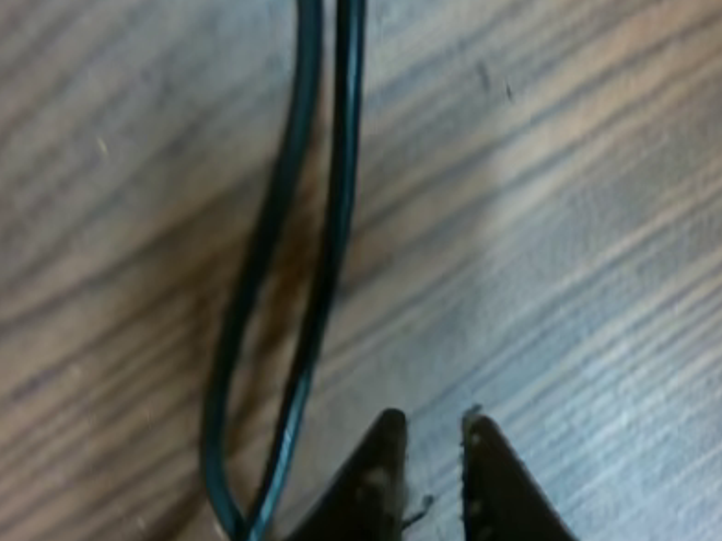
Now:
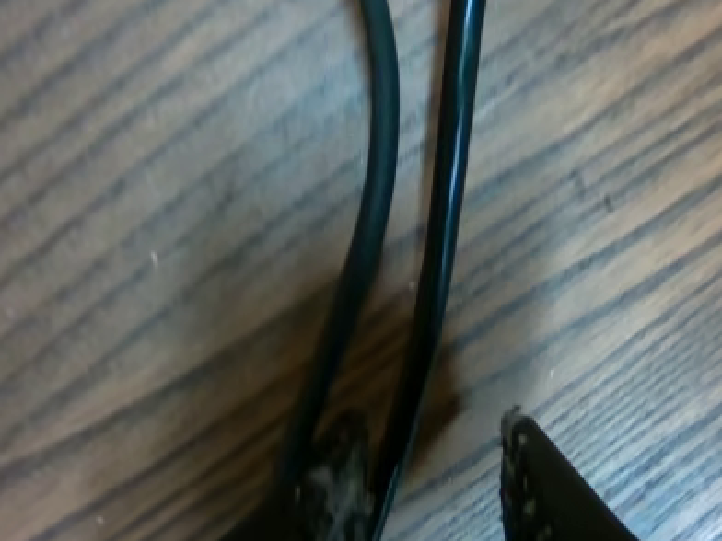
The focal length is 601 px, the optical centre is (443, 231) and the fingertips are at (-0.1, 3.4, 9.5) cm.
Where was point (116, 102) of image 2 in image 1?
[54, 1]
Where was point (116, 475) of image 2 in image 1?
[86, 334]
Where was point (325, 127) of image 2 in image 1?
[251, 25]
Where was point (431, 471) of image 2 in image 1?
[357, 322]
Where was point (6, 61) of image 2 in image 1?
out of view
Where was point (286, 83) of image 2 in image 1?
out of view
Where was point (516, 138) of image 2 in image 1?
[427, 35]
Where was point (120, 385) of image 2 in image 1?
[82, 259]
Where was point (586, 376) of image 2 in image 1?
[490, 245]
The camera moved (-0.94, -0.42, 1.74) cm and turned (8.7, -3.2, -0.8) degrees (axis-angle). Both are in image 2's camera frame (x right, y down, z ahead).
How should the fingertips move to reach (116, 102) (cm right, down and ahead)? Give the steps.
Match in image 1: (54, 1)
Lens distortion: small
With the camera's turn undone = (54, 1) rotated by (-8.7, 3.2, 0.8) degrees = (118, 102)
Parallax in x = 118 - 116 = 2 px, too small to triangulate
Estimated depth ≈ 10.7 cm
Right of the camera = (x - centre x) * depth / focal length = (116 - 443) * 10.7 / 601 = -5.8 cm
Down from the camera = (y - centre y) * depth / focal length = (102 - 231) * 10.7 / 601 = -2.3 cm
Offset = (right, down, depth) - fingertips = (-5.8, -2.3, 10.7) - (-0.1, 3.4, 9.5) = (-5.7, -5.7, 1.2) cm
If I closed now, would that point be between the fingertips? no
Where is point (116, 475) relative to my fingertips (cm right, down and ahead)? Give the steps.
Match in image 1: (86, 334)
Lens distortion: small
With the camera's turn undone = (86, 334) rotated by (-8.7, 3.2, 0.8) degrees = (116, 421)
Parallax in y = 421 - 475 = -54 px
Pixels from centre = 421 - 231 = 190 px
Depth = (focal length * move down - pixels from centre * move ahead) / parallax = (601 * (-0.42) - 190 * 1.74) / (-54) = (-252.42 - 330.6) / (-54) = -583.02 / (-54) = 10.8 cm
Right of the camera = (x - centre x) * depth / focal length = (116 - 443) * 10.8 / 601 = -5.9 cm
Down from the camera = (y - centre y) * depth / focal length = (475 - 231) * 10.8 / 601 = 4.4 cm
Offset = (right, down, depth) - fingertips = (-5.9, 4.4, 10.8) - (-0.1, 3.4, 9.5) = (-5.8, 1.0, 1.3) cm
If I closed now, would that point be between the fingertips? no
